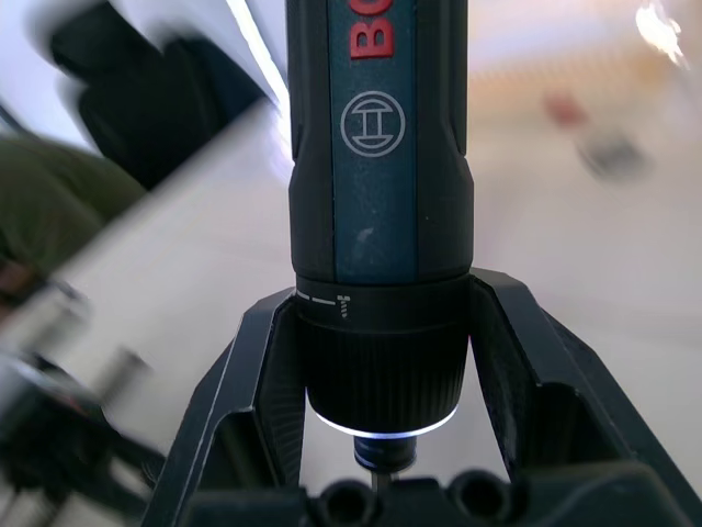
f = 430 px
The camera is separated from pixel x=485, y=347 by 8.1 centimeters.
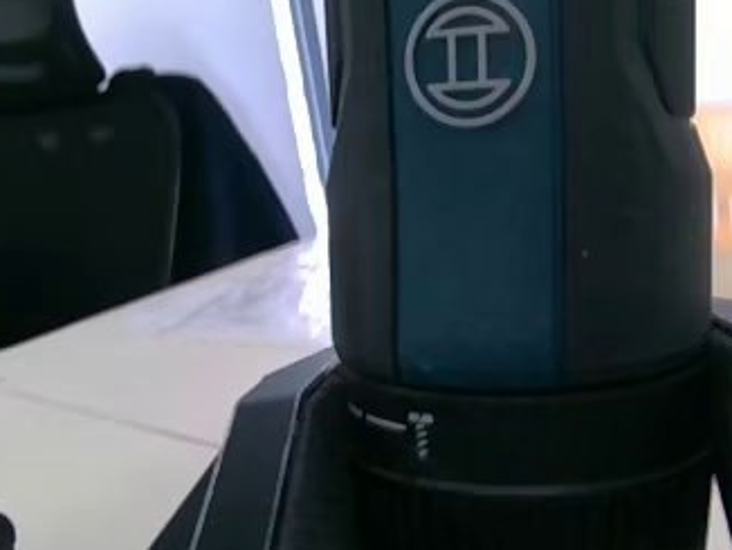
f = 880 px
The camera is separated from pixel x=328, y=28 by 8.3 centimeters.
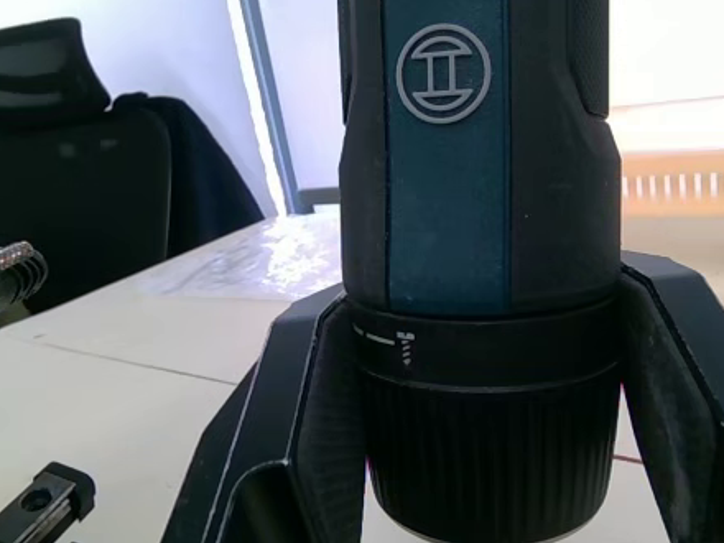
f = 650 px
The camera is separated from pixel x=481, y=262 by 7.6 centimeters.
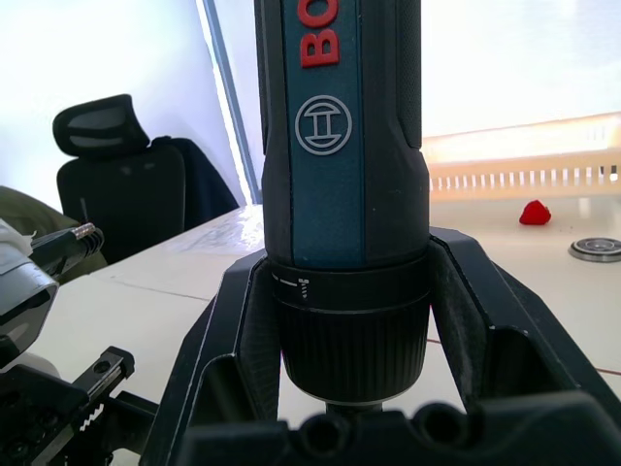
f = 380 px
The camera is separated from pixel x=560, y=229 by 41.8 centimeters.
